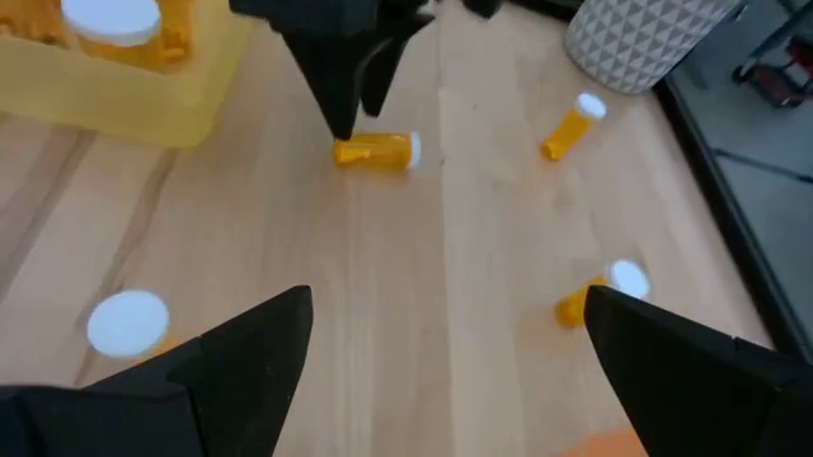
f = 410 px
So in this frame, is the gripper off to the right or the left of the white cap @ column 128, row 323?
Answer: right
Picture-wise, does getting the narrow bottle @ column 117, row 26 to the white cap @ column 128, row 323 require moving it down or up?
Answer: down
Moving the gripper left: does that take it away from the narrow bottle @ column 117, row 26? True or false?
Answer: False.
